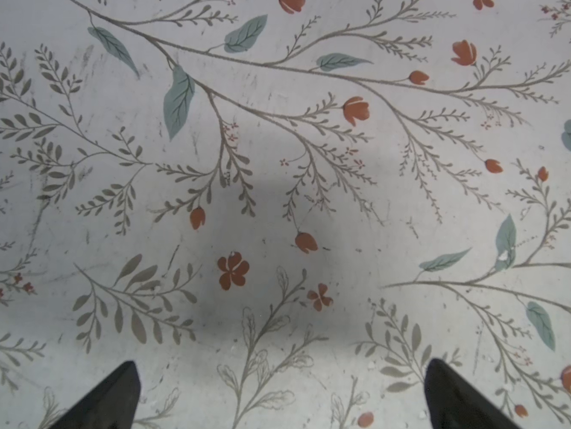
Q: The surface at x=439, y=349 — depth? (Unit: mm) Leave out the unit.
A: 143
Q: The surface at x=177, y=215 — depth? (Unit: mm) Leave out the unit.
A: 148
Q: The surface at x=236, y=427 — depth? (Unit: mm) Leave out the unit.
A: 134
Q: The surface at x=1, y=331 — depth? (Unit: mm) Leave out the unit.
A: 135
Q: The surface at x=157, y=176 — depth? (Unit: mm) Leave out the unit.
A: 150
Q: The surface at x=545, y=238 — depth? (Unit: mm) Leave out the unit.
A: 155
